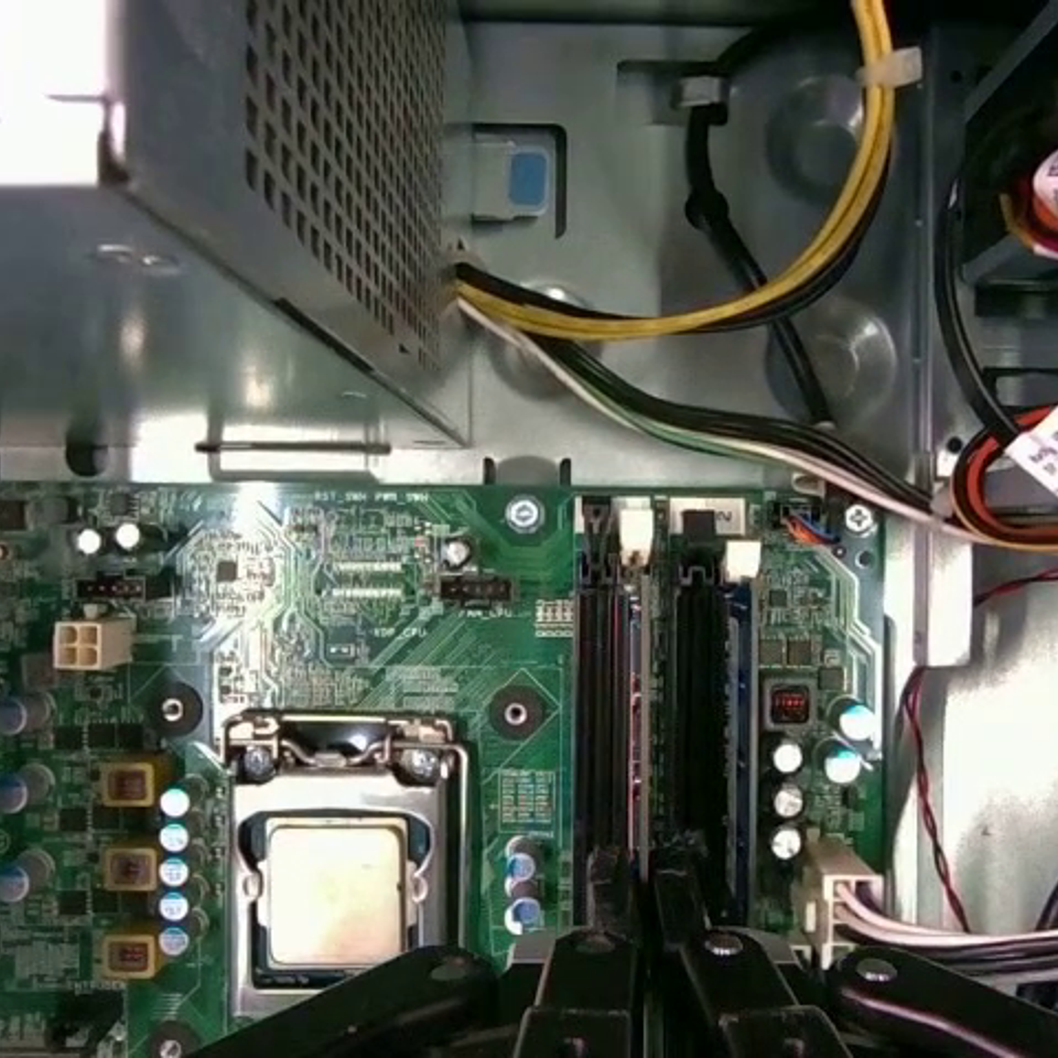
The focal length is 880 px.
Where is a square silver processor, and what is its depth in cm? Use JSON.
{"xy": [333, 909], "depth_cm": 18.5}
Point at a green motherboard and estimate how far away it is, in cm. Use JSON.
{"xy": [234, 743], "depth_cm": 18.8}
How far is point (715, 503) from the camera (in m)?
0.192
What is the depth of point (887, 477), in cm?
18.2
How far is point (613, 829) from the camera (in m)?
0.182
